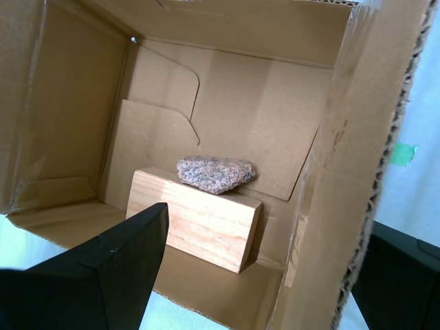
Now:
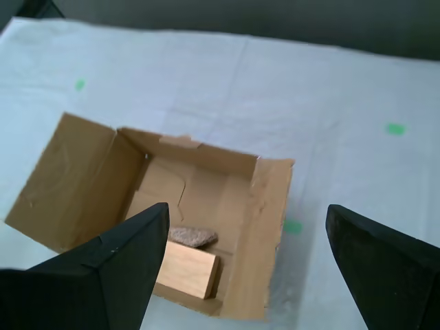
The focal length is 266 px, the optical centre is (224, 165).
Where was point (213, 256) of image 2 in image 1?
[251, 208]
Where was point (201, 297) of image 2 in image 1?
[234, 270]
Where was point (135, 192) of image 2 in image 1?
[123, 101]
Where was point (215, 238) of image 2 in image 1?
[254, 176]
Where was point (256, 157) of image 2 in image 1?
[351, 5]
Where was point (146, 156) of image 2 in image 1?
[132, 39]
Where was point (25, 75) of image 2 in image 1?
out of view
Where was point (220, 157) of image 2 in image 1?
[258, 18]
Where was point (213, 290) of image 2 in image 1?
[252, 251]
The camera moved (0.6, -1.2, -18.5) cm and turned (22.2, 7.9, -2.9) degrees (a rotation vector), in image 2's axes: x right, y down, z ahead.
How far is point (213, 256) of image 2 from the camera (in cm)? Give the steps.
Match in image 1: (251, 208)
Lens distortion: small
Corrected for the turn = (251, 208) rotated by (-22.2, -7.9, 2.9) degrees = (210, 328)
Parallax in y = 328 - 256 = 72 px
Pixels from centre = 328 - 165 = 163 px
Depth = (focal length * move down - pixels from centre * move ahead) / parallax = (266 * (-1.2) - 163 * (-18.5)) / 72 = (-319.2 - (-3015.5)) / 72 = 2696.3 / 72 = 37.4 cm
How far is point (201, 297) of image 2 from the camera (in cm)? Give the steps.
Match in image 1: (234, 270)
Lens distortion: small
Corrected for the turn = (234, 270) rotated by (-22.2, -7.9, 2.9) degrees = (184, 421)
Parallax in y = 421 - 297 = 124 px
Pixels from centre = 421 - 165 = 256 px
Depth = (focal length * move down - pixels from centre * move ahead) / parallax = (266 * (-1.2) - 256 * (-18.5)) / 124 = (-319.2 - (-4736)) / 124 = 4416.8 / 124 = 35.6 cm
